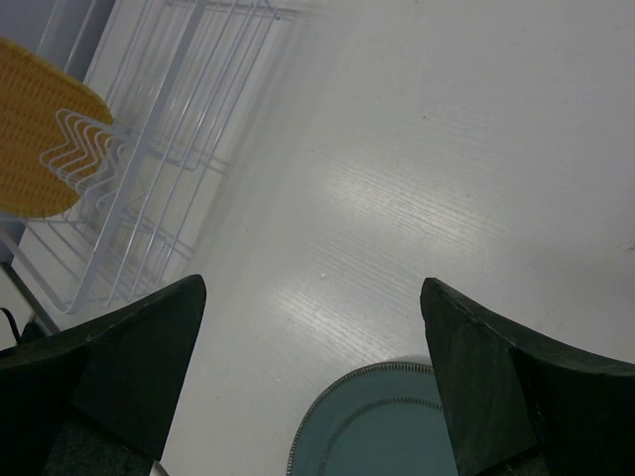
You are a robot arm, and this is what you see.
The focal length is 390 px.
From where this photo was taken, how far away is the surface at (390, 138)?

Approx. 14.0 inches

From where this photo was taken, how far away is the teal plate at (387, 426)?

Approx. 12.1 inches

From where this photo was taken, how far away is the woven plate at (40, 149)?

Approx. 20.2 inches

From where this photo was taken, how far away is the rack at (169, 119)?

Approx. 20.9 inches

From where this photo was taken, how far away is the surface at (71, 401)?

Approx. 2.9 inches

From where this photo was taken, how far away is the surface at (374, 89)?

Approx. 14.7 inches

